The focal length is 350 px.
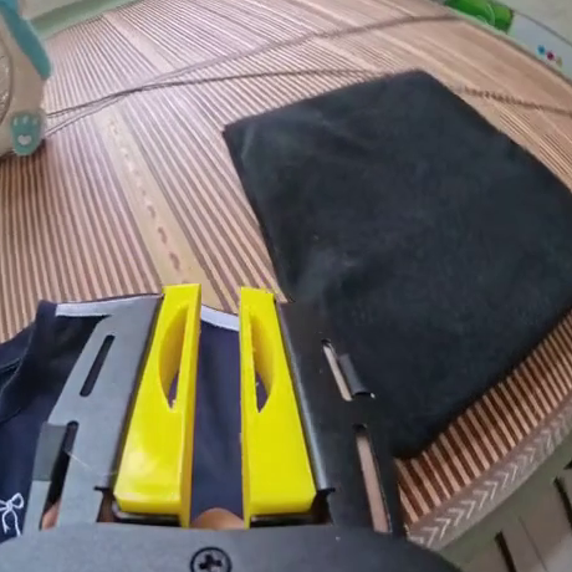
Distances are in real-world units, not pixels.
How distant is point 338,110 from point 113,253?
1.007ft

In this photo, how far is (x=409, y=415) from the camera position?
9.25 inches

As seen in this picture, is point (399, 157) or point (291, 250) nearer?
point (291, 250)

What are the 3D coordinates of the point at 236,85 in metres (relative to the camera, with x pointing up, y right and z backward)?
(0.324, -0.069, -0.508)

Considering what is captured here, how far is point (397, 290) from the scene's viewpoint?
0.29 metres

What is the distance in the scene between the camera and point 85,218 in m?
0.37

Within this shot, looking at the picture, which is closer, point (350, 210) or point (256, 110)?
point (350, 210)

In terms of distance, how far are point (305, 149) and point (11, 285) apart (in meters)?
0.37

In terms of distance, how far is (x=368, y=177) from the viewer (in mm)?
346

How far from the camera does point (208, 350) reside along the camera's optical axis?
0.930 ft

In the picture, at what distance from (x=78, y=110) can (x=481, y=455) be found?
29.49 inches

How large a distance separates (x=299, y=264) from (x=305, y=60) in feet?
1.51

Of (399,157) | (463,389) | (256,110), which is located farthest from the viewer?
(256,110)

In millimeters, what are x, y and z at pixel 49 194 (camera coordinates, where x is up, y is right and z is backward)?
(132, -322, -398)

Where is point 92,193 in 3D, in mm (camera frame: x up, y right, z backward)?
(124, -245, -394)

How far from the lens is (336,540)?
0.05 meters

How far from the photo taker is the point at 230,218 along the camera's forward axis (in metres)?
0.37

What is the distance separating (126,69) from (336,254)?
0.61 m

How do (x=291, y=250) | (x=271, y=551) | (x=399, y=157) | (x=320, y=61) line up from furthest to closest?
(x=320, y=61) > (x=399, y=157) > (x=291, y=250) > (x=271, y=551)

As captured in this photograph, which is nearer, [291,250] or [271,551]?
[271,551]

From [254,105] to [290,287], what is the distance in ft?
1.07

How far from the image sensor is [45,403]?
0.26m

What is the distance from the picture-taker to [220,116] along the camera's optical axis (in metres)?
0.46
